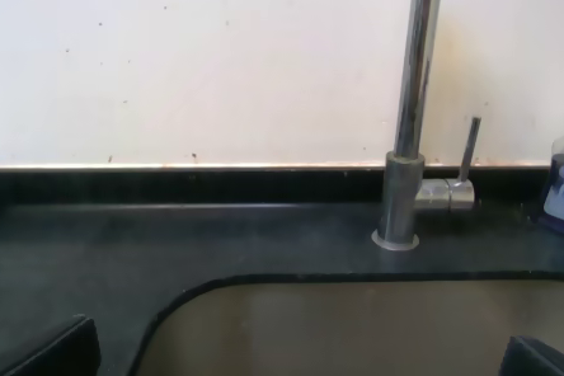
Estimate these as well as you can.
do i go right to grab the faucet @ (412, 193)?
Yes.
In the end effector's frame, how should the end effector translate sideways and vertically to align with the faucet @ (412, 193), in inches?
4.1 in to the right, 4.2 in down.
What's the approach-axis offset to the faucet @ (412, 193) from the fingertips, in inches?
Approx. 11.4 in.
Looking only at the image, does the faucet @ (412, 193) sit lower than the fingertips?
No.
